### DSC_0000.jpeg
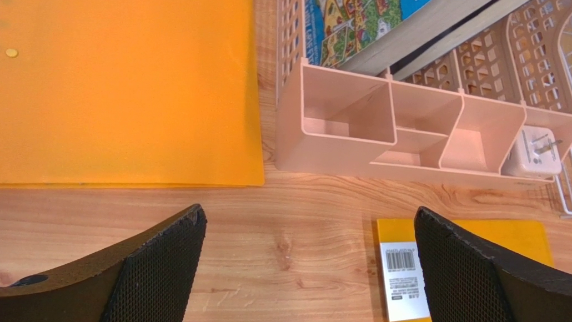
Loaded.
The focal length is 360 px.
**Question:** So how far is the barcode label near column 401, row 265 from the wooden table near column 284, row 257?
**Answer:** 4 inches

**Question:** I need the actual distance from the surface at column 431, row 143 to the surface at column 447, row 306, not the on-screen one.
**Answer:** 11 inches

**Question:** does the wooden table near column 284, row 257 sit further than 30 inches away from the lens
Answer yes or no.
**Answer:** no

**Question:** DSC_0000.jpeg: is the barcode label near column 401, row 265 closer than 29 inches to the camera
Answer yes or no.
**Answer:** yes

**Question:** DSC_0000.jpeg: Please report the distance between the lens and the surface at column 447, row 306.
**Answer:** 4 inches

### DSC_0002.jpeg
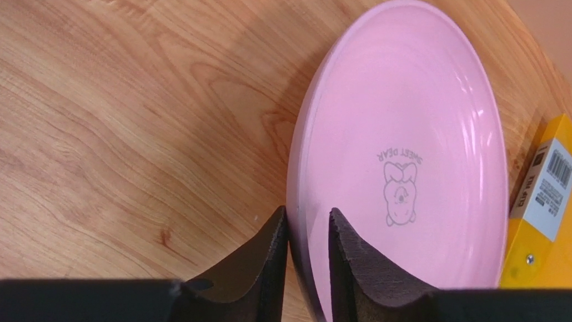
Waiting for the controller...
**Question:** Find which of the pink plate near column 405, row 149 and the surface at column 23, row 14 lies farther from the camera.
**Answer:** the pink plate near column 405, row 149

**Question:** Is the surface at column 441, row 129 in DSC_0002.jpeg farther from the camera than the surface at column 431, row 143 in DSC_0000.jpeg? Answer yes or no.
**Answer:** no

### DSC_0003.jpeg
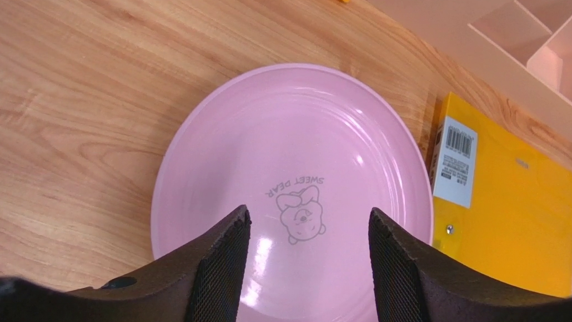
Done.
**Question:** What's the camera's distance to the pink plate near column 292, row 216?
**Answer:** 10 inches

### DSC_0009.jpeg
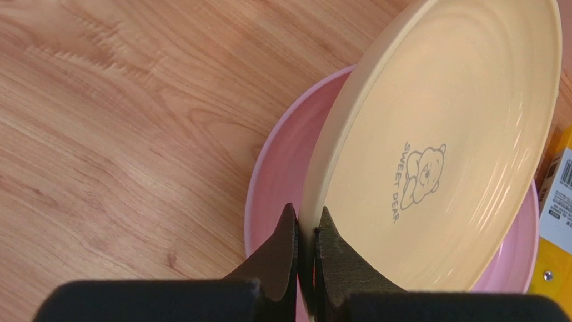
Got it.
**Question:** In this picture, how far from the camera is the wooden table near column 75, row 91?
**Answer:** 8 inches

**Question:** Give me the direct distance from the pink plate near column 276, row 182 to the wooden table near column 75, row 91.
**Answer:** 5 inches

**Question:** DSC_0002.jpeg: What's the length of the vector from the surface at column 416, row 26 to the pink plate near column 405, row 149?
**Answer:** 3 inches

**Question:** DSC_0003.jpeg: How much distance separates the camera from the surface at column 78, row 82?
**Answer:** 8 inches

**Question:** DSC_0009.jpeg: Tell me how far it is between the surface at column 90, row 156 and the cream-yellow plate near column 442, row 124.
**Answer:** 7 inches

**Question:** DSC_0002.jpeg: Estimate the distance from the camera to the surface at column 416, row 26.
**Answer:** 8 inches

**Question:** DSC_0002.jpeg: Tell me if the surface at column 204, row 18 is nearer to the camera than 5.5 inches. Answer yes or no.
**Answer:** no

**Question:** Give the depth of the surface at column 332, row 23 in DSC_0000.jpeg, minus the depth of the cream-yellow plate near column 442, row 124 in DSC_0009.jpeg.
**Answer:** 7 inches

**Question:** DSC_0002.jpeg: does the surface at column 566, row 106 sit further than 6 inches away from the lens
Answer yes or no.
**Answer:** yes

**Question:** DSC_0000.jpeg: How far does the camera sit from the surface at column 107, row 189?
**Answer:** 12 inches

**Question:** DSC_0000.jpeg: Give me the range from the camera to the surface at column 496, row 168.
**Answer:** 15 inches

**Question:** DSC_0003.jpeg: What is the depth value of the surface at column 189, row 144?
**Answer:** 8 inches

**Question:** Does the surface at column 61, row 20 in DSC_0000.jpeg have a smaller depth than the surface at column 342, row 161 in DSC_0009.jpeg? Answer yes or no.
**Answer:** no

